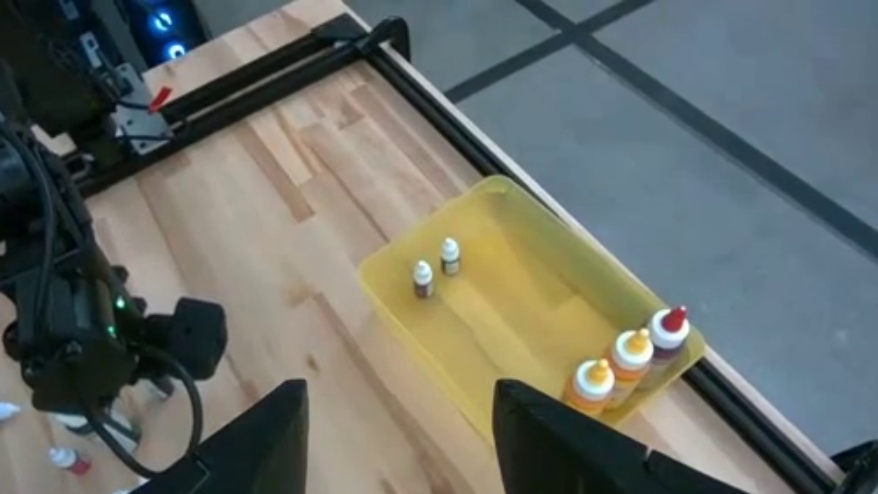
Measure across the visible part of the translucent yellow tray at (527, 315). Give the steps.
Real span ≈ 19.7 cm
Edges: (421, 363), (575, 232)
Span in pixels = √((575 - 421)² + (363 - 232)²) = 202 px
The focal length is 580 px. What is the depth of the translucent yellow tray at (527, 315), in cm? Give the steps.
Depth = focal length · real span / span in pixels = 580 · 19.7 / 202 = 56.6 cm
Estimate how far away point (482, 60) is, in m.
2.025
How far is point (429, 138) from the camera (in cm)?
70.1
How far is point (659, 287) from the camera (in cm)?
149.1
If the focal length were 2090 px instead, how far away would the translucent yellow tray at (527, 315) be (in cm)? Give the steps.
Depth = focal length · real span / span in pixels = 2090 · 19.7 / 202 = 203.8 cm
